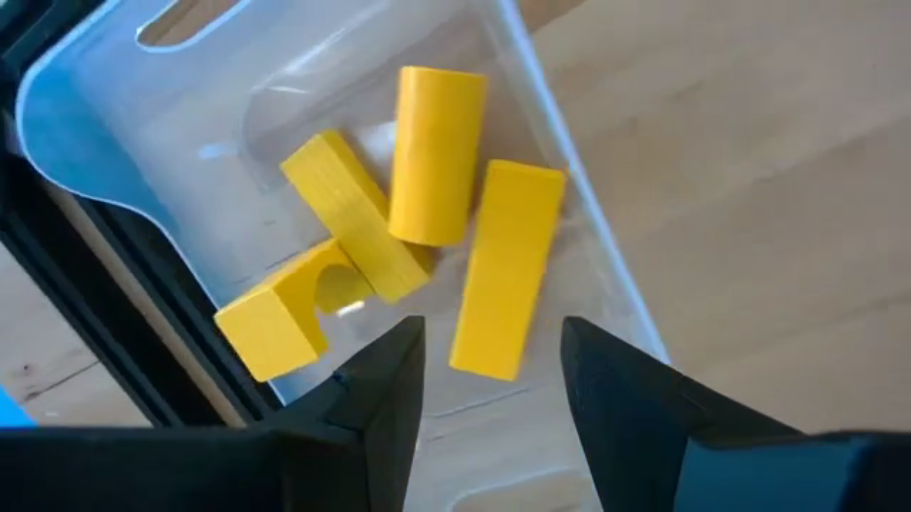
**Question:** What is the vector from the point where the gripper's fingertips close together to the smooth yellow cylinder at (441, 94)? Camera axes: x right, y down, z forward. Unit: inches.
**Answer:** (-0.6, -2.9, 1.7)

